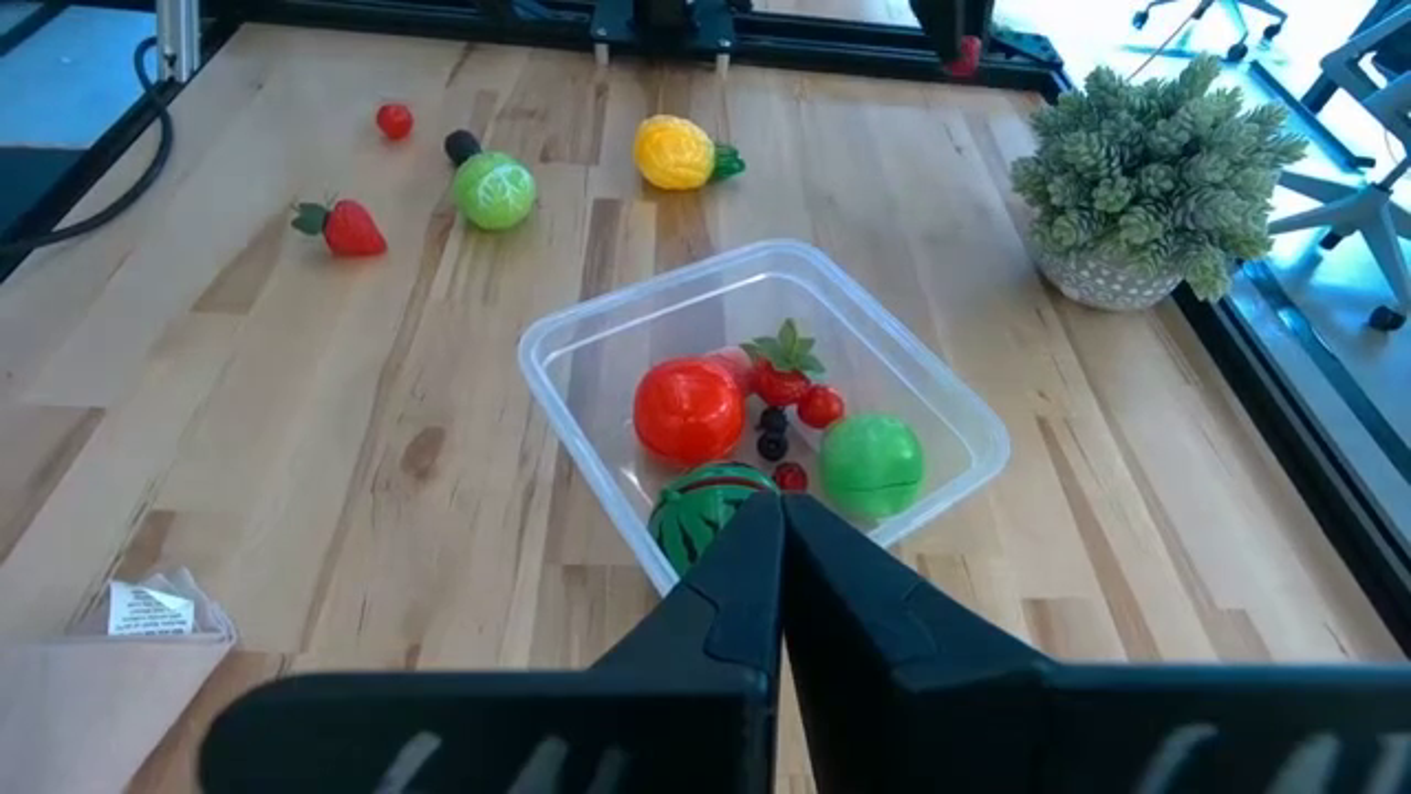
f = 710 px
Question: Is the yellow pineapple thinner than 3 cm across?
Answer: no

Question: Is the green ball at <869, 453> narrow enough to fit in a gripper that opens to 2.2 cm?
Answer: no

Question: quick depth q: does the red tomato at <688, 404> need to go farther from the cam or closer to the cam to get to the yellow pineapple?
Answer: farther

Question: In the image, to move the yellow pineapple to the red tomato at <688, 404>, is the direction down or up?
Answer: down

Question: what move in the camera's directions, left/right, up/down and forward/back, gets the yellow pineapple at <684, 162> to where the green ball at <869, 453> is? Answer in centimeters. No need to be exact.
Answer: right: 9, then down: 19, then back: 20

